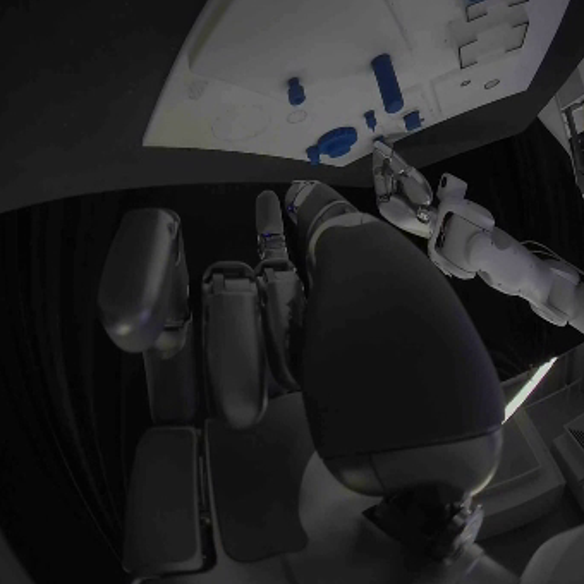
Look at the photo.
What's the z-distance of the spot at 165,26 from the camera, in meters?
0.085m.
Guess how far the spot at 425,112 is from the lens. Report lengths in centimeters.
24.7cm.
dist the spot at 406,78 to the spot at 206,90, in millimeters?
192mm.
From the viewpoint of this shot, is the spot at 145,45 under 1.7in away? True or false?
False.
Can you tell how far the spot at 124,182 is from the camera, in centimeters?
23.0cm.
